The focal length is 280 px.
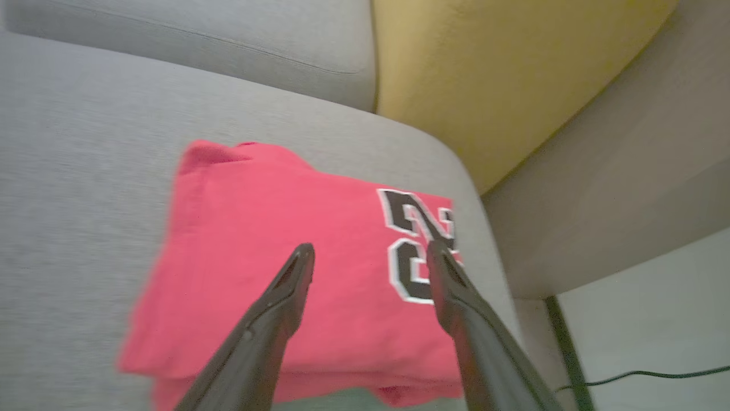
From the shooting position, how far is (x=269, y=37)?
429mm

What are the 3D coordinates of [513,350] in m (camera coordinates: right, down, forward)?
(0.035, 0.028, 0.065)

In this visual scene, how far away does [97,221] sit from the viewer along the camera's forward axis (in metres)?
0.186

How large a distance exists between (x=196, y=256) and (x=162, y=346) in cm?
5.1

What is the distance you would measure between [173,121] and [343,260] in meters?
0.214

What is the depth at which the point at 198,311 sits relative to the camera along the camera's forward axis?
14.9 centimetres

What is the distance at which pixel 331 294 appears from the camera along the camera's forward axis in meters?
0.178

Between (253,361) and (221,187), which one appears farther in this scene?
(221,187)

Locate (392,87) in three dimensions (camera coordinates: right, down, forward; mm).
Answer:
(42, -219, 435)

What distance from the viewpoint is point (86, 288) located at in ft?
0.545

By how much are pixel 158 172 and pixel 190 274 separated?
0.379 feet

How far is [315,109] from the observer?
1.184 ft

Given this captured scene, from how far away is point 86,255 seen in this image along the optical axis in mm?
174

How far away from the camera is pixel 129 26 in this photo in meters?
0.358

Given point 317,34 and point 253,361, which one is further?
point 317,34

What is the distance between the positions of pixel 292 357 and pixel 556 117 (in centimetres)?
53.4

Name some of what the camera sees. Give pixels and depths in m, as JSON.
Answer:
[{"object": "jersey", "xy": [335, 266], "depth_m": 0.189}]

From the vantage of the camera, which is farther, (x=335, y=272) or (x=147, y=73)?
(x=147, y=73)
